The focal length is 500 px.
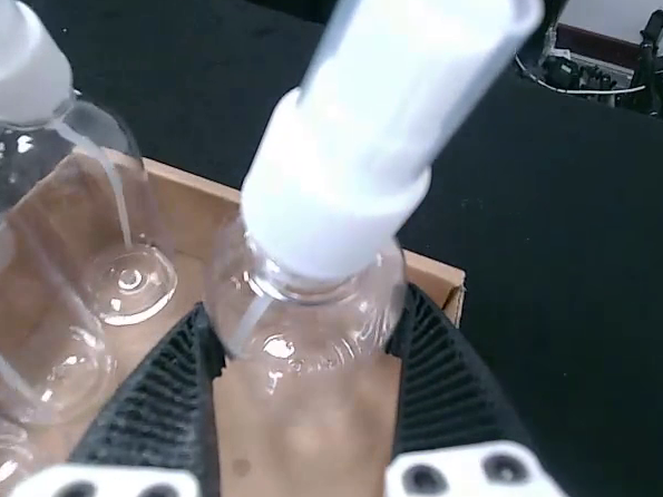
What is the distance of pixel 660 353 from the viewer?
0.215 m

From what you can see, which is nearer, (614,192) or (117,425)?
(117,425)

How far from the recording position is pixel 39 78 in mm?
114

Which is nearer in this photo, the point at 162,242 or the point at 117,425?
the point at 117,425

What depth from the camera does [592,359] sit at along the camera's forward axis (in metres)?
0.212

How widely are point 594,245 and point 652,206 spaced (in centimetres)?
4.6

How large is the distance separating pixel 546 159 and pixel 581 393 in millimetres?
127

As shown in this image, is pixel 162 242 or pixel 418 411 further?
pixel 162 242

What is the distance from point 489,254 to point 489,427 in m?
0.158

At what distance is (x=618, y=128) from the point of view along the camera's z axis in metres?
0.289

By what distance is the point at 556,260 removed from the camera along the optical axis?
0.238m

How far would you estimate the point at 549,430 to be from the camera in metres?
0.195

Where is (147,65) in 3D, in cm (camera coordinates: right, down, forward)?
(-10.4, -10.4, 28.7)

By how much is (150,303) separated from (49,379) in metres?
0.044

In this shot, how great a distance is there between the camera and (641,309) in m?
0.227

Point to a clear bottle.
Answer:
(334, 279)

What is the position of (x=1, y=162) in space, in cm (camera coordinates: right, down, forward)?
(-8.2, -2.2, 12.6)

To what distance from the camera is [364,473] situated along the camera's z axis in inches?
7.04
